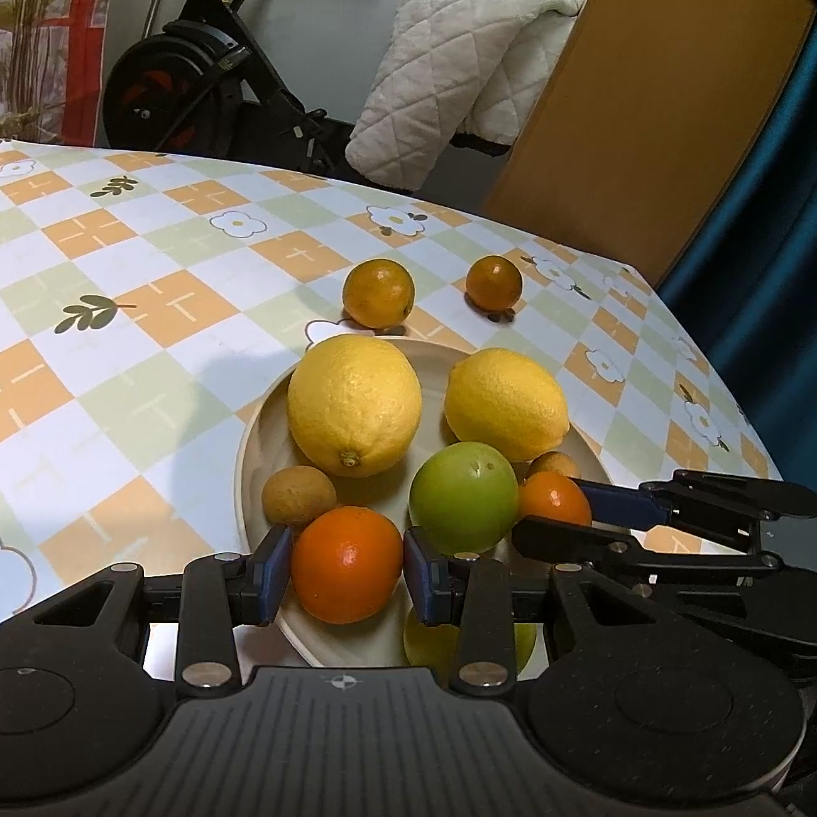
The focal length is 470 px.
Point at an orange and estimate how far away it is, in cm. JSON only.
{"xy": [347, 557], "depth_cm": 13.6}
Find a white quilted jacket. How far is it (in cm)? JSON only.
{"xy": [469, 66], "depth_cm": 59.3}
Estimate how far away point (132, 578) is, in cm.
9.0
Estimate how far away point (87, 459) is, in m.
0.18
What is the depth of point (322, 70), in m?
1.05
